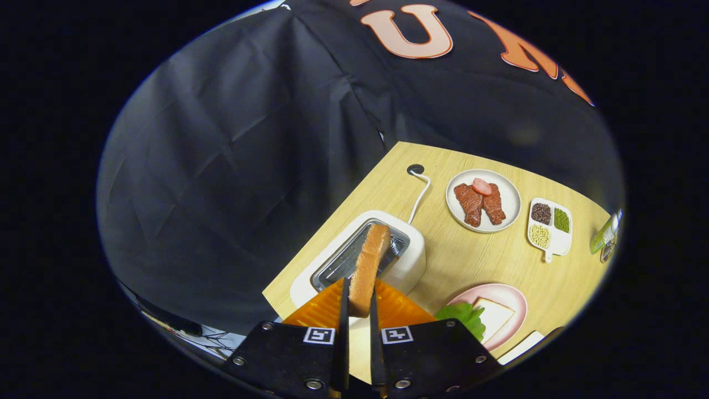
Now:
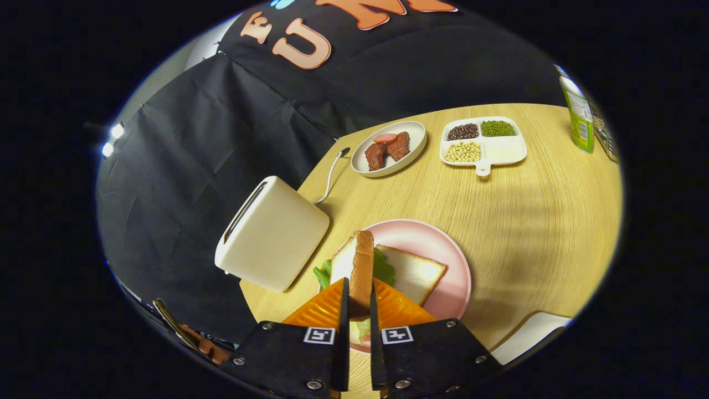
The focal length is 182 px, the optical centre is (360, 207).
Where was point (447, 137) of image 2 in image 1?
[532, 214]
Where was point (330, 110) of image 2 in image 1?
[388, 102]
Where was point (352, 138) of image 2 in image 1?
[419, 151]
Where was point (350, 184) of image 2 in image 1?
[439, 224]
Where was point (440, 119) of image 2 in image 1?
[522, 183]
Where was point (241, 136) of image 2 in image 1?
[278, 102]
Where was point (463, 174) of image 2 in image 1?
[534, 252]
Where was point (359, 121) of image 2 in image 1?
[415, 126]
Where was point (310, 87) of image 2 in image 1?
[379, 72]
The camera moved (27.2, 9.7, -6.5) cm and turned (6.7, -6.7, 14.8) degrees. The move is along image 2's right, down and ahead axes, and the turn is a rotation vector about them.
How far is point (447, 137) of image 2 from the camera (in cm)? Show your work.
In image 1: (532, 214)
Lens distortion: too large to triangulate
Estimated depth ≈ 31.2 cm
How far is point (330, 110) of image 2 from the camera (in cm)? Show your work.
In image 1: (388, 102)
Lens distortion: too large to triangulate
Estimated depth ≈ 92.9 cm
